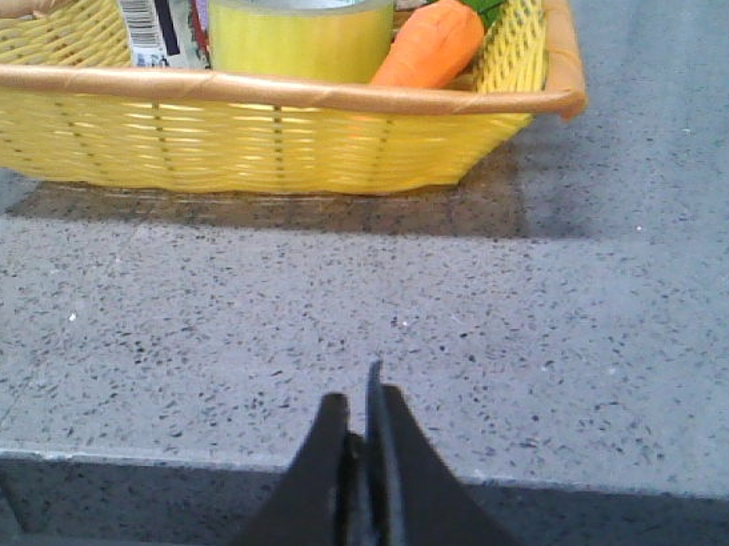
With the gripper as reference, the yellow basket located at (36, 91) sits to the left.
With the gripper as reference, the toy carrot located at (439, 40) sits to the right.
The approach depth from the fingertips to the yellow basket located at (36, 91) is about 15.3 cm.
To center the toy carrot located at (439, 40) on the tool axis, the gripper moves 4.0 cm right and 5.9 cm up.
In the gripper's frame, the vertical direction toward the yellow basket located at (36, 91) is up.
